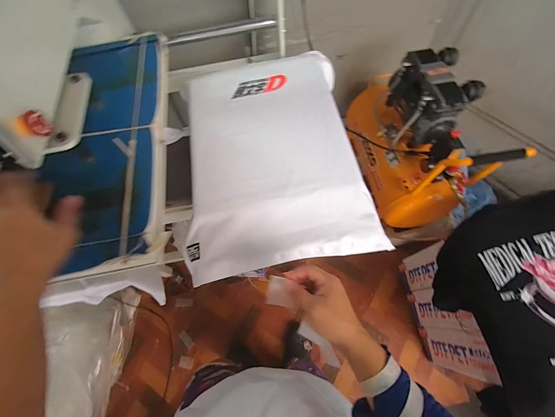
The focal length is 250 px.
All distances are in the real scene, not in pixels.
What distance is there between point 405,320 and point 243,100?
50.62 inches

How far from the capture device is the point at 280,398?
35.3cm

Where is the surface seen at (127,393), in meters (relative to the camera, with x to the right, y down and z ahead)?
(-0.732, 0.902, 1.232)

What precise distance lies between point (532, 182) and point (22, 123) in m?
1.808

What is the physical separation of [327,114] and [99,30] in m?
0.656

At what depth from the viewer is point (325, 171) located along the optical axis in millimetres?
581

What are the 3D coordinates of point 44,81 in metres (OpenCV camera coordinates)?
(-0.395, -0.215, 0.426)

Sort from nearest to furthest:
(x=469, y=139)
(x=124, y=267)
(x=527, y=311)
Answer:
(x=124, y=267), (x=527, y=311), (x=469, y=139)

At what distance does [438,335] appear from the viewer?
3.565ft

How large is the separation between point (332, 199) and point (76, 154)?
1.676ft

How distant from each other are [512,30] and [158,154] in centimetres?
141.9

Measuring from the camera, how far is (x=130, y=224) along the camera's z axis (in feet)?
1.430

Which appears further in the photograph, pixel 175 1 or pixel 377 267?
pixel 377 267

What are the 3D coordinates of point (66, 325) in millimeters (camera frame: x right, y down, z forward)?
(-794, 439, 946)

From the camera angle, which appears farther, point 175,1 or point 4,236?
point 175,1

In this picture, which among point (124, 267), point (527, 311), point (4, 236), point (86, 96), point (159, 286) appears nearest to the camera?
point (4, 236)

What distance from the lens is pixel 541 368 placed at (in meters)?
0.613

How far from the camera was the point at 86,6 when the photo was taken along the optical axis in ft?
2.054

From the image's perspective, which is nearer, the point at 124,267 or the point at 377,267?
the point at 124,267

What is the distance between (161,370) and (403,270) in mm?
1337

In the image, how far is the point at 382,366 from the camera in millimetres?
318

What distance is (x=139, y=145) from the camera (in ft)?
1.661

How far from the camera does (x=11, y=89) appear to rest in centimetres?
36.7
